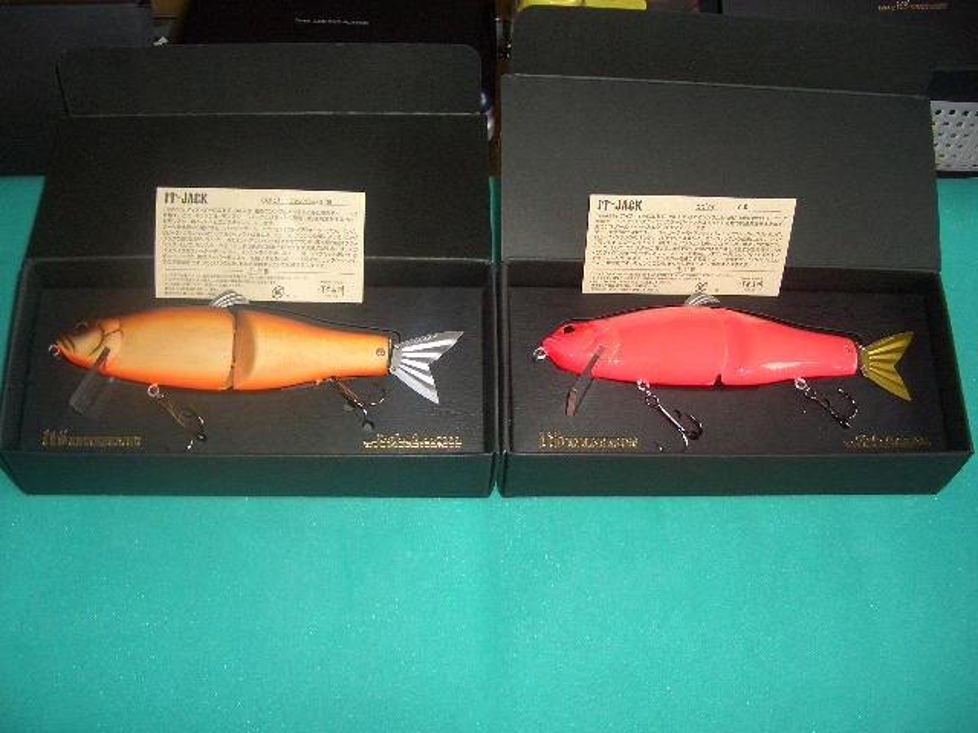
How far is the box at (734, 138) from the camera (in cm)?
50.9
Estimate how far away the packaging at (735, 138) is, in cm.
50.9
